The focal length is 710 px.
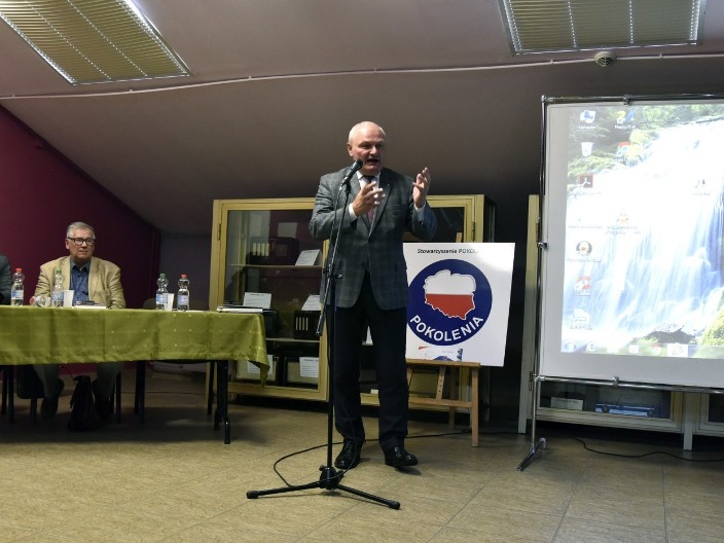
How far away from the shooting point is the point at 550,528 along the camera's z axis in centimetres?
227

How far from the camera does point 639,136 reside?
333 cm

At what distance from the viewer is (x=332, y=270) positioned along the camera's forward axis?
250 centimetres

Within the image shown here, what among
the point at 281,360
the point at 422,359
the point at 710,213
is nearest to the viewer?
the point at 710,213

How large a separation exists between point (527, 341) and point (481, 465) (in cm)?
130

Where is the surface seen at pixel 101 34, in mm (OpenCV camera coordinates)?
(-1598, -1453, 4344)

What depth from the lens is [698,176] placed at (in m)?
3.26

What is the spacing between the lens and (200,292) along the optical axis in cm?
682

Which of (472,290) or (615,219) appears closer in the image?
(615,219)

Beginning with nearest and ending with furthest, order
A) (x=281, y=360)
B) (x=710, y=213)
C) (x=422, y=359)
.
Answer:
(x=710, y=213) < (x=422, y=359) < (x=281, y=360)

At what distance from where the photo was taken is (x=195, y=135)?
526cm

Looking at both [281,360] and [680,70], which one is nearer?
[680,70]

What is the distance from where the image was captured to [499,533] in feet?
7.16

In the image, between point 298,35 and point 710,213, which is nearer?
point 710,213

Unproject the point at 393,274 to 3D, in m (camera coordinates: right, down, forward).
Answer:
(0.13, 0.01, 3.02)

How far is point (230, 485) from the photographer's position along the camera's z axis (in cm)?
265

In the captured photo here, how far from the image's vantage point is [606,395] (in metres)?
4.16

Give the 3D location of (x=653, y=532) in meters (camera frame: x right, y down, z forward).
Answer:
(0.94, 0.84, 2.27)

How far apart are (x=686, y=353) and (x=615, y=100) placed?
1227 millimetres

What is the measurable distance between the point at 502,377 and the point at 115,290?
3.03m

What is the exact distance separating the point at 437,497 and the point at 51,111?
4.27 meters

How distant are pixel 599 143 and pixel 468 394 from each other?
180 centimetres

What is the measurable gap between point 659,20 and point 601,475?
7.21 ft
